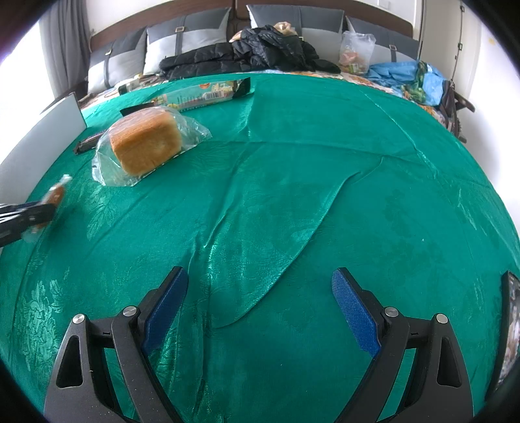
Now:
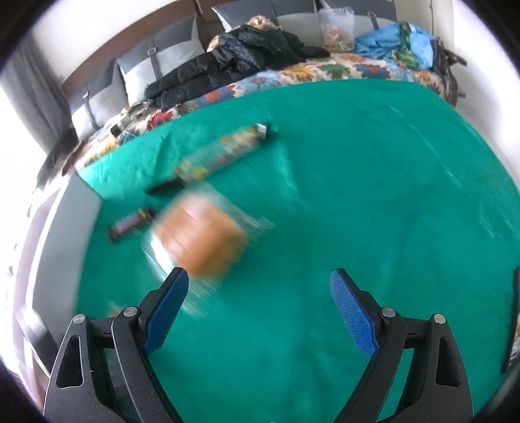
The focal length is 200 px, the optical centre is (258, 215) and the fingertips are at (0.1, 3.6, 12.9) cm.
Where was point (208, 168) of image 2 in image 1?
[180, 104]
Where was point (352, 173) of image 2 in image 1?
[312, 126]
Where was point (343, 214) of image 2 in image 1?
[288, 146]
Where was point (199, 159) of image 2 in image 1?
[175, 94]
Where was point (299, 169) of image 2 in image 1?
[258, 114]
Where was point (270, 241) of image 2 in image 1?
[203, 151]
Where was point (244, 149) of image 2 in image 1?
[217, 97]
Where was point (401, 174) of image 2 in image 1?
[366, 139]
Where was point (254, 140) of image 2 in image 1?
[229, 92]
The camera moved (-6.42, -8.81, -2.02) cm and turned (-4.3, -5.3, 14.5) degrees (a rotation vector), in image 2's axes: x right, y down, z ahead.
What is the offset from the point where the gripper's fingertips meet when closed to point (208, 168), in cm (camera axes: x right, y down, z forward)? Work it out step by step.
Match in image 1: (180, 104)
Lens distortion: too large to triangulate
Estimated depth ≈ 27.5 cm
Right of the camera ≈ -7.1 cm
Down from the camera ≈ -6.7 cm
Offset = (right, down, depth) − fingertips = (-7.1, -6.7, 27.5) − (0.1, 3.6, 12.9) = (-7.2, -10.3, 14.6) cm
Is that point where the fingertips would close? no
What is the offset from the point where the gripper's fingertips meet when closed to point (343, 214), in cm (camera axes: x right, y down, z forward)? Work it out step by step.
Match in image 1: (288, 146)
Lens distortion: small
With the camera's turn undone = (288, 146) rotated by (4.3, 5.3, -14.5) degrees = (287, 120)
Disparity in y = 120 − 214 = -94 px
Pixels from centre = 120 − 215 = -95 px
Depth = (focal length × move down − pixels from centre × move ahead) / disparity = (200 × (-8.81) − (-95) × (-2.02)) / (-94) = (-1762 − 191.9) / (-94) = -1953.9 / (-94) = 20.8 cm
Right of the camera ≈ 9.4 cm
Down from the camera ≈ -0.1 cm
Offset = (right, down, depth) − fingertips = (9.4, -0.1, 20.8) − (0.1, 3.6, 12.9) = (9.3, -3.7, 7.9) cm
Is that point where the fingertips would close? no
